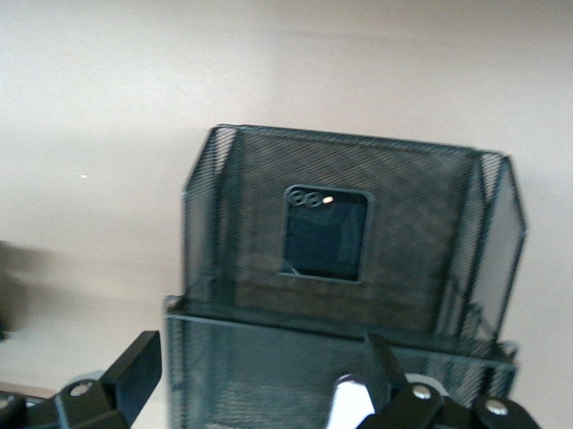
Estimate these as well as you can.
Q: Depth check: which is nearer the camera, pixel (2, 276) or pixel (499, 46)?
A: Pixel (499, 46)
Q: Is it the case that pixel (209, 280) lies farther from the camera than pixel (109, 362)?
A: No
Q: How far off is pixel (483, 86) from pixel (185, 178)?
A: Approx. 0.318 m
